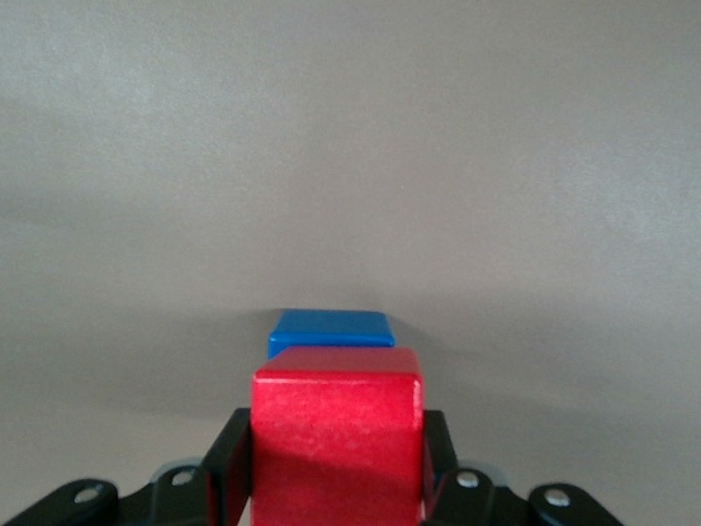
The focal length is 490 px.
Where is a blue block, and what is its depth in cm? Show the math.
Pixel: (299, 327)
Opposite edges: (271, 334), (387, 323)
Apparent size = √((387 − 271)² + (334 − 323)²) = 117 px
Physical size ≈ 5.1 cm
Depth = focal length × physical size ÷ apparent size = 490 × 5.1 ÷ 117 = 21.4 cm
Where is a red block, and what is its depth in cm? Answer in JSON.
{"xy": [336, 412], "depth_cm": 14.1}
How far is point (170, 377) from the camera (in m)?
0.235
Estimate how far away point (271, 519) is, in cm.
14.2
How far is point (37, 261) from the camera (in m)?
0.225
